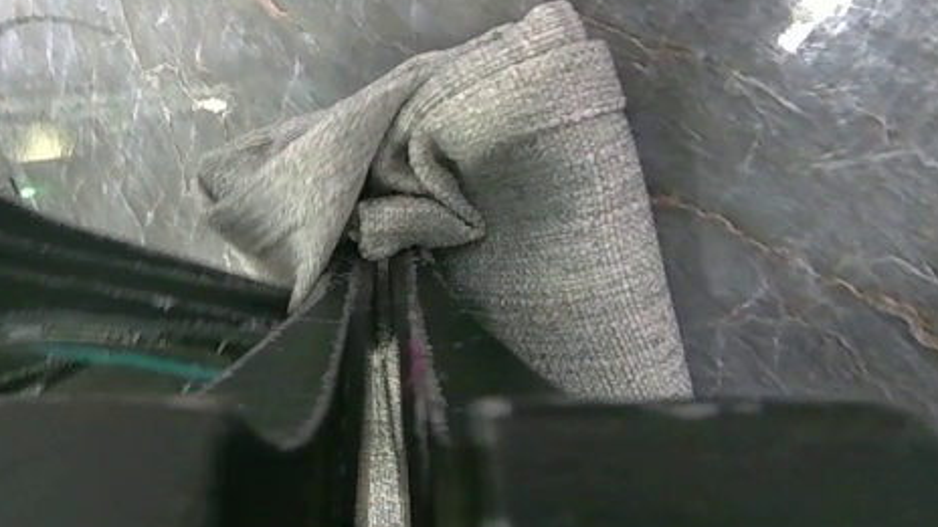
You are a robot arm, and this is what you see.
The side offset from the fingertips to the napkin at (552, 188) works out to 2.6 centimetres to the right.
